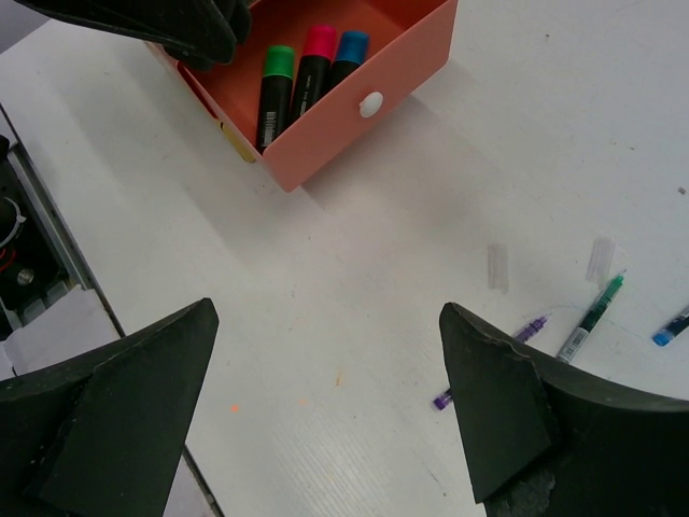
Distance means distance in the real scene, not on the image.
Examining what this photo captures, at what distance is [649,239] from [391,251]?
0.221 meters

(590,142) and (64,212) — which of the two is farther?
(64,212)

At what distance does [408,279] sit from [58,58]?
0.554 metres

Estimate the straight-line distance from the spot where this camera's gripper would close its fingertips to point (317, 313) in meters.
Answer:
0.240

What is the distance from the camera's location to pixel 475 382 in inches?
4.42

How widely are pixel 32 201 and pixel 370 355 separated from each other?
0.427m

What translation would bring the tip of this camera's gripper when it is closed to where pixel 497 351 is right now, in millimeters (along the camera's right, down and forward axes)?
(42, 4, -51)

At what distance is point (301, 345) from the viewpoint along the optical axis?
380mm

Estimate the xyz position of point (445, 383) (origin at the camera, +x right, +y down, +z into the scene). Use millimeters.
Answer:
(83, 99, 350)

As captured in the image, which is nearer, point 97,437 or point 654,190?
point 97,437

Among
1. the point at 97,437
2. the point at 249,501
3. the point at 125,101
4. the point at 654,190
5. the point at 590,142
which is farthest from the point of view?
the point at 125,101

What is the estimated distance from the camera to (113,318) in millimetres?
423

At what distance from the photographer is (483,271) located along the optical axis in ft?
1.224

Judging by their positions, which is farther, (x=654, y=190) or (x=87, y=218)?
(x=87, y=218)

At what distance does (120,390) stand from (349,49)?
34.7 cm

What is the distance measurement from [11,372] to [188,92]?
14.06 inches

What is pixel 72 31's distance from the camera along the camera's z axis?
0.569 metres

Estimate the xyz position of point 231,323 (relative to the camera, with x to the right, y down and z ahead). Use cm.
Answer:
(-10.6, 5.5, 39.7)

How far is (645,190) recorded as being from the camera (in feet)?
1.218

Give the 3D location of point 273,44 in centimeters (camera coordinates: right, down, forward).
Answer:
(-6.5, -20.2, 38.5)

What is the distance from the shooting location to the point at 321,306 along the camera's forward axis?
388mm

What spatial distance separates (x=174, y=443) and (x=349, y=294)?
0.910 ft

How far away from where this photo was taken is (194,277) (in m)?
0.419

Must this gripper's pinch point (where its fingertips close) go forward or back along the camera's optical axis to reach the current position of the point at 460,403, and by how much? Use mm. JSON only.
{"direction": "back", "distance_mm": 23}

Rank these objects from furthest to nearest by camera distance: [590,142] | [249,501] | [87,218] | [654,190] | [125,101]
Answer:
[125,101] > [87,218] > [590,142] > [654,190] > [249,501]

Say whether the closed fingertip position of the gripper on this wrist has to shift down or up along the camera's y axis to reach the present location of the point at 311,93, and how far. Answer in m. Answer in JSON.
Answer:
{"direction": "up", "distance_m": 0.161}

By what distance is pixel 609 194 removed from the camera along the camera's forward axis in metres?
0.376
